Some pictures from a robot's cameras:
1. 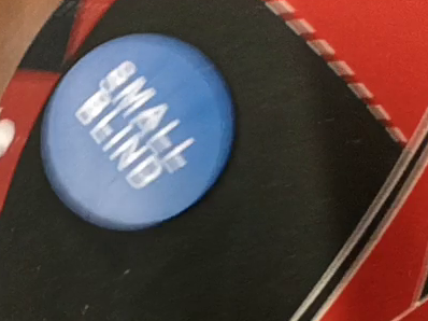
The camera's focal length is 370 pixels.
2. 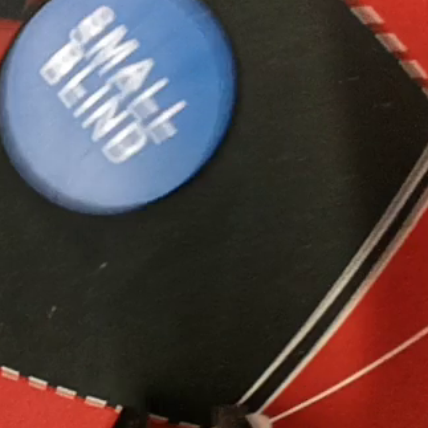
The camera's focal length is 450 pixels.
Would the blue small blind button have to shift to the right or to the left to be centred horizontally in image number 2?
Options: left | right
right
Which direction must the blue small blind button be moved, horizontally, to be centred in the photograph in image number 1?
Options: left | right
right
